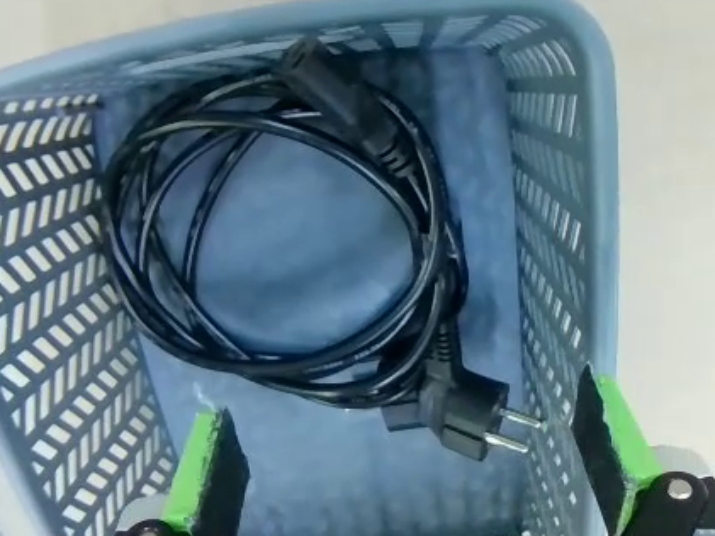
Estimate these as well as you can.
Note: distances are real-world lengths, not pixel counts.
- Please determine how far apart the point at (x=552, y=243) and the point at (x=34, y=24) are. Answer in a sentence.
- A string stretched from the point at (x=552, y=243) to the point at (x=34, y=24) would measure 27.3 cm.
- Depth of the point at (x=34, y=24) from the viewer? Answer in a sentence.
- In this image, the depth of the point at (x=34, y=24) is roughly 27.4 cm.
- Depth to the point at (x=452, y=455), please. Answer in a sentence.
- Measured from the camera, the point at (x=452, y=455) is 33.2 cm away.
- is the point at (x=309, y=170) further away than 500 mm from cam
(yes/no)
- No
